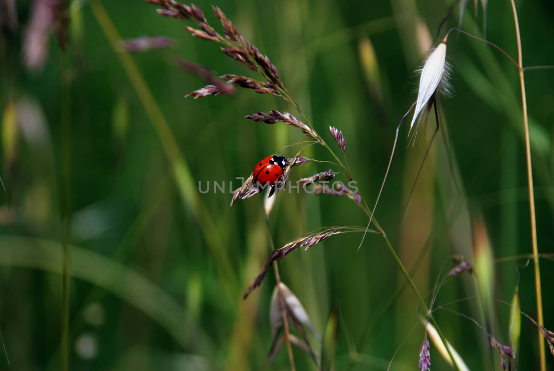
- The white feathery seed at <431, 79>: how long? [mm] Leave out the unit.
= 16
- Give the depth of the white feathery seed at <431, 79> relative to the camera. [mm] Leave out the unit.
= 68
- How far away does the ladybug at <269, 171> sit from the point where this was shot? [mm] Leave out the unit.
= 82
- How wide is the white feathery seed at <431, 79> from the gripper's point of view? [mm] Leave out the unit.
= 4
